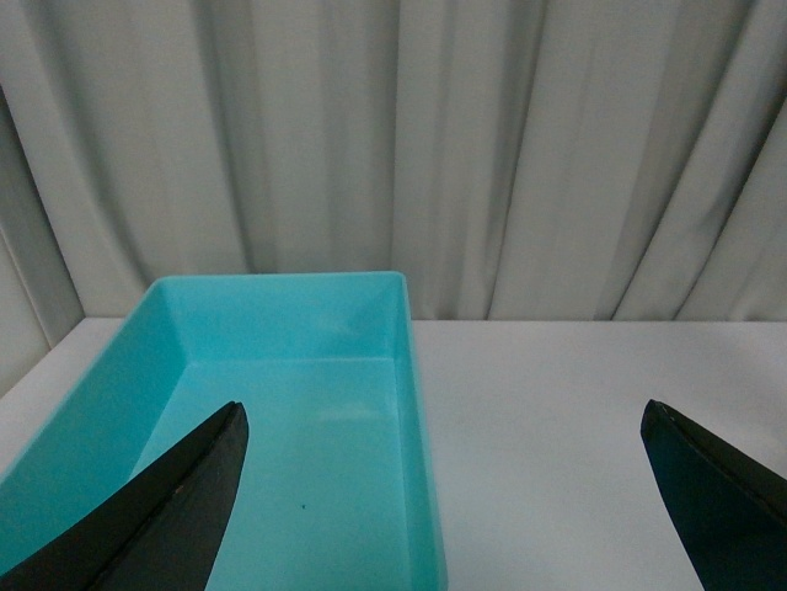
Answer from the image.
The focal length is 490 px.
**Question:** What distance is the teal bin located at x=296, y=408 from the robot's fingertips, in inches? Roughly is fine.
**Answer:** About 15 inches

